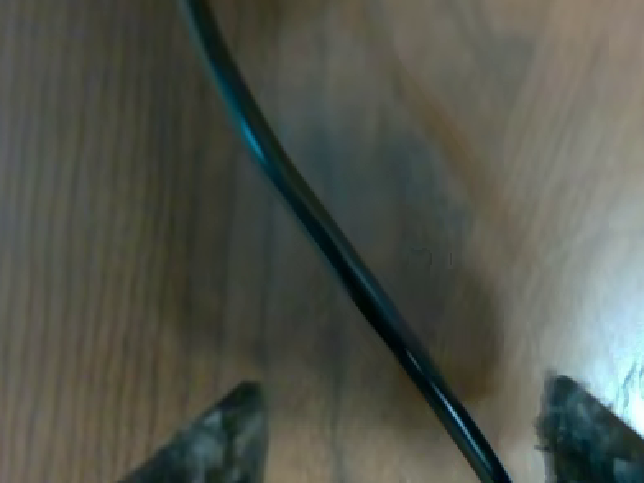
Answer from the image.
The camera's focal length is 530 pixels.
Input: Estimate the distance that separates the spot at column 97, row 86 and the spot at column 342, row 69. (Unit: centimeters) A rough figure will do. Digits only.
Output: 6
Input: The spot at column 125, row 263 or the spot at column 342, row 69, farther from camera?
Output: spot at column 125, row 263
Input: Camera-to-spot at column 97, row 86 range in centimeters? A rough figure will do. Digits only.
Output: 14
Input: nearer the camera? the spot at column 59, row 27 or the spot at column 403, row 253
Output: spot at column 403, row 253
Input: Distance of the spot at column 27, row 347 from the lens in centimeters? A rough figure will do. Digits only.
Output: 15
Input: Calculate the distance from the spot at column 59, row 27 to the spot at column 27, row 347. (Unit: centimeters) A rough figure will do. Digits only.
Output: 8
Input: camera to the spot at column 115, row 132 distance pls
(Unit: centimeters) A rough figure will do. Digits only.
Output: 14
